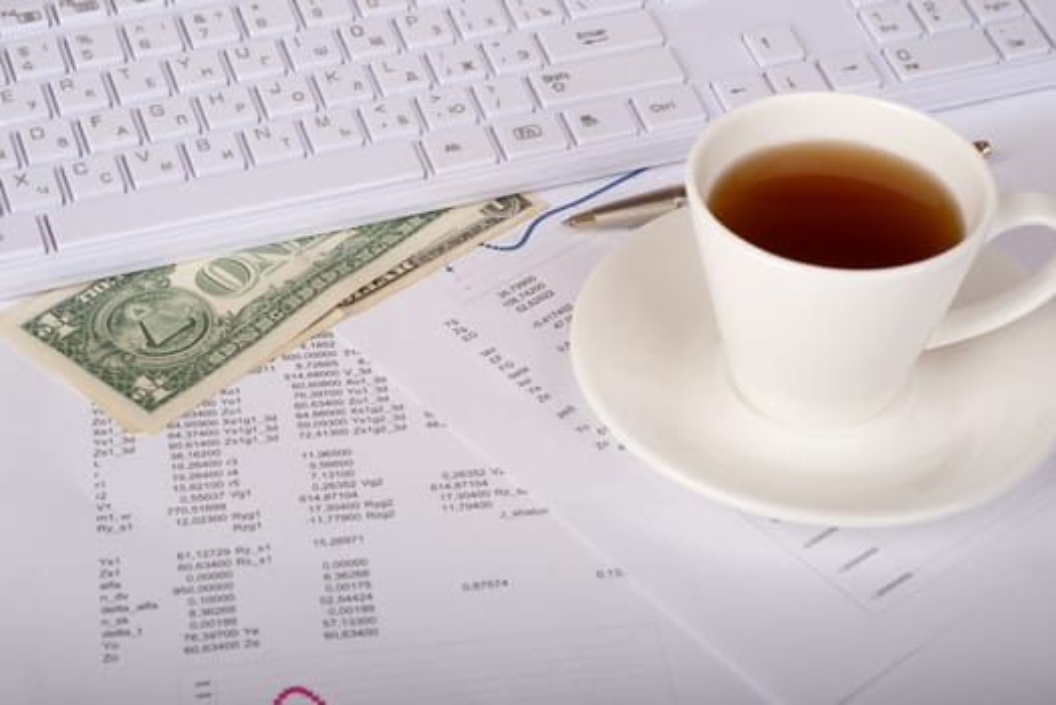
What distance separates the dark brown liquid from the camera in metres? 0.624 m.
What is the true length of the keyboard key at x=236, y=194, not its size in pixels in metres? 0.108 m.
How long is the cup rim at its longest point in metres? 0.079 m.
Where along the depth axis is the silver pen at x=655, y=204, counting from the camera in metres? 0.703 m.
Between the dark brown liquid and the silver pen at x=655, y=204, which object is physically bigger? The silver pen.
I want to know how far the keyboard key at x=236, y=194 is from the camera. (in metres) 0.690 m.
